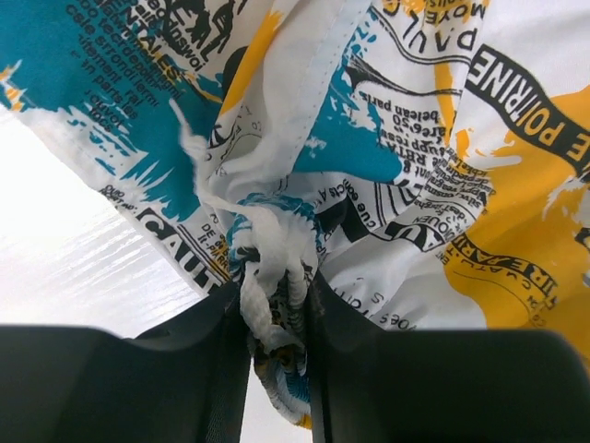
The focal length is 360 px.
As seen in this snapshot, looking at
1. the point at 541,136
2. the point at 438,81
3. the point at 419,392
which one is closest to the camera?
the point at 419,392

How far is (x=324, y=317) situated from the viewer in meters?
0.087

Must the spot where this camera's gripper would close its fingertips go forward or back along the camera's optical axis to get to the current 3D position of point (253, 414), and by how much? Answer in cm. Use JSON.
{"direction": "forward", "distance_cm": 6.6}

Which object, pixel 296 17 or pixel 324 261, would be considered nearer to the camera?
pixel 296 17

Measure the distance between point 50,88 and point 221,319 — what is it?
0.096 meters

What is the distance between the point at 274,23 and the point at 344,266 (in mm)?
92

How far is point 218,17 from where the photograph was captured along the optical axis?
0.122 m

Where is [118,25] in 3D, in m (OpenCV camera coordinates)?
(-0.058, -0.065, 0.117)

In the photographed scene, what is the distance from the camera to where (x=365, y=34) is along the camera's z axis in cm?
12.5

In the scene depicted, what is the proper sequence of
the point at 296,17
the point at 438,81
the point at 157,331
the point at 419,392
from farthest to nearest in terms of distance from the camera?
1. the point at 438,81
2. the point at 296,17
3. the point at 157,331
4. the point at 419,392

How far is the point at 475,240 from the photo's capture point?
163 mm

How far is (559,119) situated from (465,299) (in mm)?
87

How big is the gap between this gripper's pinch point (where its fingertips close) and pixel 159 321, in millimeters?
71

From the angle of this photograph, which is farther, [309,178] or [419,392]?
[309,178]

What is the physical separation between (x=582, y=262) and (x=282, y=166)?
0.139 metres

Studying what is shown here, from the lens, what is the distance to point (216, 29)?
12.3 centimetres

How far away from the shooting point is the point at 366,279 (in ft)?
0.488

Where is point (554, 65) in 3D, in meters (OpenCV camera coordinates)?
(0.107, -0.066, 0.148)

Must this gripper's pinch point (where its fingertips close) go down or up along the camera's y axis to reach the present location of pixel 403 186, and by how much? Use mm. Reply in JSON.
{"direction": "up", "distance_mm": 32}

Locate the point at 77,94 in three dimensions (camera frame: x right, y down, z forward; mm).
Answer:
(-72, -43, 119)

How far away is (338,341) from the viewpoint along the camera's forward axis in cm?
6.8

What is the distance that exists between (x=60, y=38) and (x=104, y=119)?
0.026 m

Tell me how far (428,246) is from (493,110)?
0.064 metres

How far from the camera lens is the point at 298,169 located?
0.134m

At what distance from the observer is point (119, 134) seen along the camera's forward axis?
12.6 centimetres

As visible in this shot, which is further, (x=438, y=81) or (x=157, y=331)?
(x=438, y=81)

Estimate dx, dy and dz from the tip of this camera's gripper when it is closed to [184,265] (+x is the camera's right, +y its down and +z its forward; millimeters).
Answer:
(-39, 0, -3)
